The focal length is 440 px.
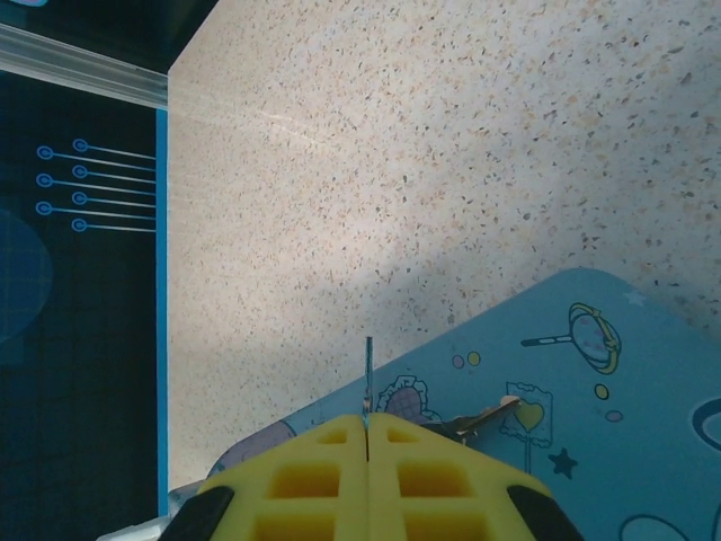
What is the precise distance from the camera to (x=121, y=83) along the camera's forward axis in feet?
2.008

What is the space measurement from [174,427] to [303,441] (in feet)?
1.746

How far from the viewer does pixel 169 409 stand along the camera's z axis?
55.4 centimetres

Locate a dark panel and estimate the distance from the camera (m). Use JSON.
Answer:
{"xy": [79, 283], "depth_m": 0.581}

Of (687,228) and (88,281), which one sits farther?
(88,281)

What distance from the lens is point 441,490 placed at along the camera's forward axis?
0.235ft

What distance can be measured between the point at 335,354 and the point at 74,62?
1.849 feet

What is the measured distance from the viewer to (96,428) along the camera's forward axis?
1.896ft

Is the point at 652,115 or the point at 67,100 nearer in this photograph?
the point at 652,115

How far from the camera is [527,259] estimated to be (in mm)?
193

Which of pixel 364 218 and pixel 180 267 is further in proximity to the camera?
pixel 180 267

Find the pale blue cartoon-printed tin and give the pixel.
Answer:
[586,384]

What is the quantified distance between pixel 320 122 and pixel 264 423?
24.5 centimetres

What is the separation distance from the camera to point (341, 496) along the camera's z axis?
0.062m

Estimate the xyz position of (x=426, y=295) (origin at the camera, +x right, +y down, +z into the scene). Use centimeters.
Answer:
(3.4, 1.1, 23.7)

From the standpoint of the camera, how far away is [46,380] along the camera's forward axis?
0.547 metres

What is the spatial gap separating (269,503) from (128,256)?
64.9 centimetres

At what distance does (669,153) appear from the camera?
0.153m

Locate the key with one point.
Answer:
[368,378]

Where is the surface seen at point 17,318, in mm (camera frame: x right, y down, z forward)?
(-423, 53, 535)
